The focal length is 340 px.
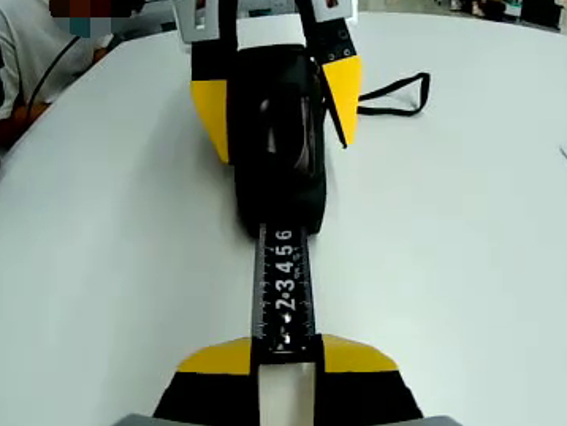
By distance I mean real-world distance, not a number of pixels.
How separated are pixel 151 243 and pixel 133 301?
4.0cm

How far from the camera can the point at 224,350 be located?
0.101 metres

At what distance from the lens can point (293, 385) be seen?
126 mm

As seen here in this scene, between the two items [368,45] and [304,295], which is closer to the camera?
[304,295]

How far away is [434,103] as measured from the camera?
0.886 ft

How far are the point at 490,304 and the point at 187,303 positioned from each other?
14.8 cm

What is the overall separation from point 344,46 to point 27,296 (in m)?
0.236

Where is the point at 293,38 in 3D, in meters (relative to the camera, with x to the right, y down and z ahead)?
(0.014, -0.242, 0.422)

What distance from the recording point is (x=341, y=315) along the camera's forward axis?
146 mm

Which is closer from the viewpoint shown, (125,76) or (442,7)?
(125,76)

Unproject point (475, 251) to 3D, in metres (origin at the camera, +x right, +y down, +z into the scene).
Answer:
(0.104, 0.023, 0.160)

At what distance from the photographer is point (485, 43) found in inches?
15.74

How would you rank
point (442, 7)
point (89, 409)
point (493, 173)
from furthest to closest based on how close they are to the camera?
point (442, 7)
point (493, 173)
point (89, 409)

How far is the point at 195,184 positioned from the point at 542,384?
0.763 feet

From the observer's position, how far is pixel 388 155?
0.222 m

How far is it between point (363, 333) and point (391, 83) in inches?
10.08

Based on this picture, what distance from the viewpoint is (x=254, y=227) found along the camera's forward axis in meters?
0.175

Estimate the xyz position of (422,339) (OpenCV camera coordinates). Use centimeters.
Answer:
(6.1, 5.8, 13.2)

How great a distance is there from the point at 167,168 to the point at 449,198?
7.65 inches

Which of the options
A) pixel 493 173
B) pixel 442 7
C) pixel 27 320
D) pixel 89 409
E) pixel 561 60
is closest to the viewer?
pixel 89 409

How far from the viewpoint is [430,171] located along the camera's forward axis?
20.8 centimetres

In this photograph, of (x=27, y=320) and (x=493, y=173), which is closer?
(x=27, y=320)

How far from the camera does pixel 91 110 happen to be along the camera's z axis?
327 millimetres
